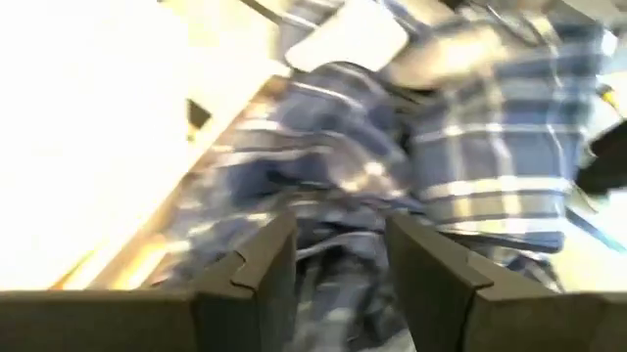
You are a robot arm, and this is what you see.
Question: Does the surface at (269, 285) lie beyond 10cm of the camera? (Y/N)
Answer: N.

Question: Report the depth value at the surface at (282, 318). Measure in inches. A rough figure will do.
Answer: 3

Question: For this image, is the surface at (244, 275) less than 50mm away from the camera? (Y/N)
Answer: N.

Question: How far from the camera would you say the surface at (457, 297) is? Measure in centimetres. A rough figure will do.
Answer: 6

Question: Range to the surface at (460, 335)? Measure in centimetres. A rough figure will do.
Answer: 6

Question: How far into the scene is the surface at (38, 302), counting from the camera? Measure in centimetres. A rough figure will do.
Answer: 3

